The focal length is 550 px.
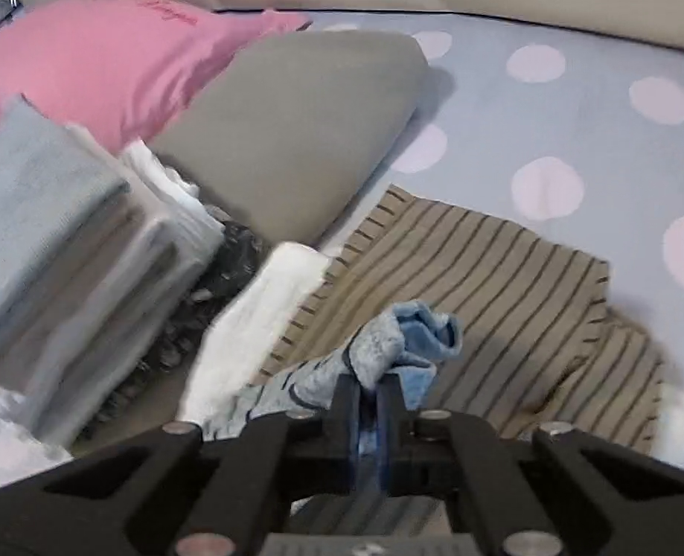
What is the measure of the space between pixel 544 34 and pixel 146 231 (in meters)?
0.506

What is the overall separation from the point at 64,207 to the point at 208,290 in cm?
13.4

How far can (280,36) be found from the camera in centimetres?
64.1

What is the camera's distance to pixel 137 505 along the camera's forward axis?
0.065m

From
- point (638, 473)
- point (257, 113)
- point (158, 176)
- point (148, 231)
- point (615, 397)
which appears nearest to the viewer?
point (638, 473)

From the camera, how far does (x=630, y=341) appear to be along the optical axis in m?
0.271

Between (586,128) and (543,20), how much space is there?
7.68 inches

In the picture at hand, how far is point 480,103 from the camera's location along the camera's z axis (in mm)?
553

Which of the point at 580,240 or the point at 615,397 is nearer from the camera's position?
the point at 615,397

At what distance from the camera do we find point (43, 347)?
0.358 m

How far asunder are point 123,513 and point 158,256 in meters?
0.356

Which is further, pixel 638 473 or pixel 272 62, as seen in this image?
pixel 272 62

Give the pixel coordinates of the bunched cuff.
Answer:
[392,349]

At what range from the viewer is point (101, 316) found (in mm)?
378

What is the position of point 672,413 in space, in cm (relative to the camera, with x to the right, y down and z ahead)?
(18.6, 8.0, 26.9)

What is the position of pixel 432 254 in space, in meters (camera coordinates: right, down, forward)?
(0.052, -0.014, 0.318)

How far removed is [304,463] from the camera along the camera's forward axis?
90 millimetres

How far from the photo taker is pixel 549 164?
18.81 inches

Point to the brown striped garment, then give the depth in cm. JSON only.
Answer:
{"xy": [500, 289], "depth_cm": 29.5}
